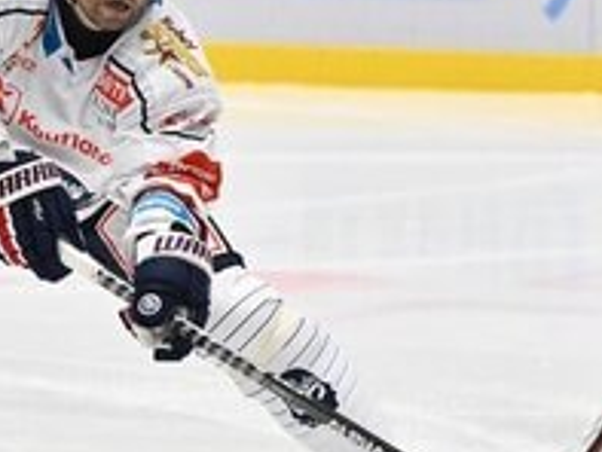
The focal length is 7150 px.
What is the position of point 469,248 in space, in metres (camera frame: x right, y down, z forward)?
(0.37, 0.05, 15.60)

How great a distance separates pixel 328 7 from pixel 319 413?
12875 mm

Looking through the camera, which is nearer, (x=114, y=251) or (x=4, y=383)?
(x=114, y=251)

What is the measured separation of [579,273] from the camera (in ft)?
48.9

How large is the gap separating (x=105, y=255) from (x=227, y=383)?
9.00 feet

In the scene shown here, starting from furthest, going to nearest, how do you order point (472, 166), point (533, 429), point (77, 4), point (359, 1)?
point (359, 1) → point (472, 166) → point (533, 429) → point (77, 4)

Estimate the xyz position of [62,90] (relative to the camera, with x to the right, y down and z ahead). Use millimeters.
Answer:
(-322, -184, 9673)

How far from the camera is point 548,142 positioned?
62.9 feet

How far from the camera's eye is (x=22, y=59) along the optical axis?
9620 mm

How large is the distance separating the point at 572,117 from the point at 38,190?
1122 centimetres

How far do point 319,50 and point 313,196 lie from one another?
14.5ft

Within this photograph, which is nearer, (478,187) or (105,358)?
(105,358)

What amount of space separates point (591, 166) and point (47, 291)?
4127mm

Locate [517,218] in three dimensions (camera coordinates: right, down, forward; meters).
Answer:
(0.50, -0.02, 16.45)

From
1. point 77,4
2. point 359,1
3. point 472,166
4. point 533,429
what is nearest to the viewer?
point 77,4

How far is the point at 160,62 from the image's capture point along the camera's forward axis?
960cm

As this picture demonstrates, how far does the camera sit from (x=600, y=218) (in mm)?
16517

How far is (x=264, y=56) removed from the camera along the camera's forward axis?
21783 mm

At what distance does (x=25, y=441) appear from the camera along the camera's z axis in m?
11.2

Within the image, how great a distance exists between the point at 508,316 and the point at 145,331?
16.1 ft

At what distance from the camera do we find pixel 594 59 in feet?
69.8

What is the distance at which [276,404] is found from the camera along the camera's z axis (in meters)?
9.44
